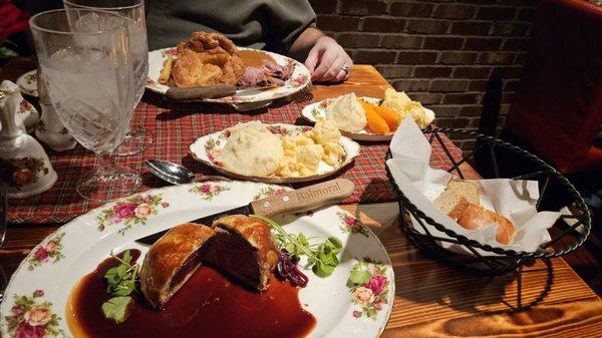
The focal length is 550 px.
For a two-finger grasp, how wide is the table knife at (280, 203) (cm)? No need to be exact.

2 cm

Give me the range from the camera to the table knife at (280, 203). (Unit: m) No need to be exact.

0.56 m

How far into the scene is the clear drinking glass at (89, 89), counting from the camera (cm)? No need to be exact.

55 cm

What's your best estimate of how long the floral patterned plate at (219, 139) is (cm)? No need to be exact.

20 cm

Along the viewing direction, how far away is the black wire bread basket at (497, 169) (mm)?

620 mm

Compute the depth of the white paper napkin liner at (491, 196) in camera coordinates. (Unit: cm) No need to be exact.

61 cm

